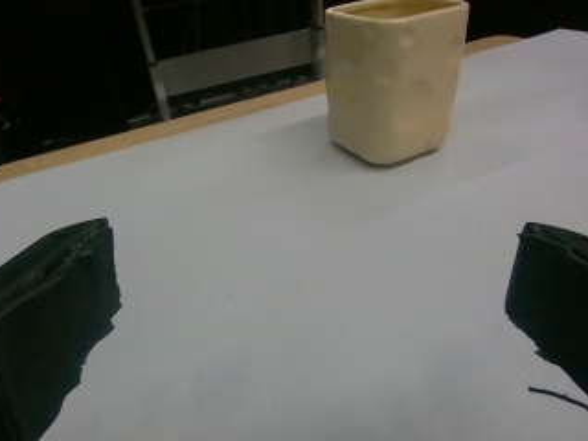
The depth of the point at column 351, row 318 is 21cm.
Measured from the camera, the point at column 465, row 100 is 43cm away.
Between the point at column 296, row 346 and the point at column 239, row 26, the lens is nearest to the point at column 296, row 346.
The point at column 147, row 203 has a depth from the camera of 31cm.
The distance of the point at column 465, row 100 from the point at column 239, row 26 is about 157cm.
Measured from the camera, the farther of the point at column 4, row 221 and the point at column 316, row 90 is the point at column 316, row 90.
